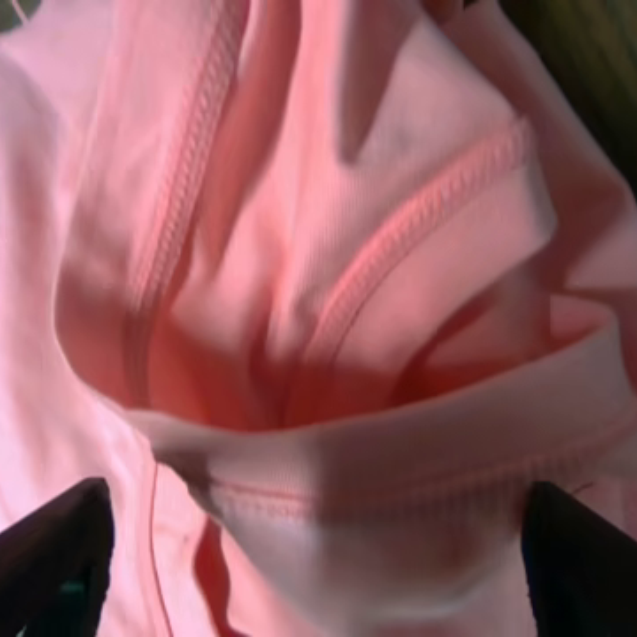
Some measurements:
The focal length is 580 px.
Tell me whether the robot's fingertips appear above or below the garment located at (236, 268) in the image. In the image, the robot's fingertips are below the garment located at (236, 268).
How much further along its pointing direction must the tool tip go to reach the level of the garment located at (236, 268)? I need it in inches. That'd be 2.2 in.
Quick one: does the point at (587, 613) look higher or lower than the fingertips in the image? The point at (587, 613) is lower in the image.
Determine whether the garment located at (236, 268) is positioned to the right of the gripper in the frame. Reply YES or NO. NO.
